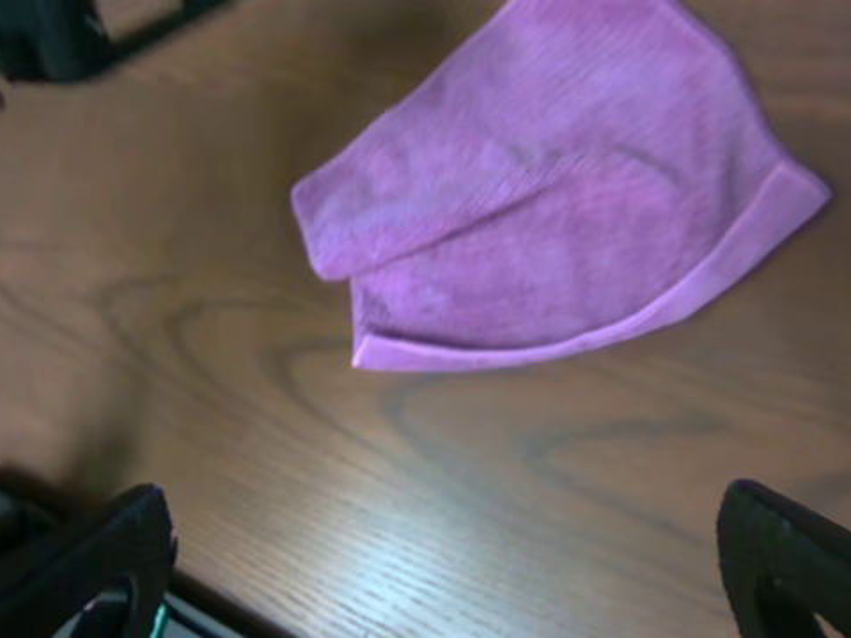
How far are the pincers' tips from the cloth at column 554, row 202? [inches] 12.0 in
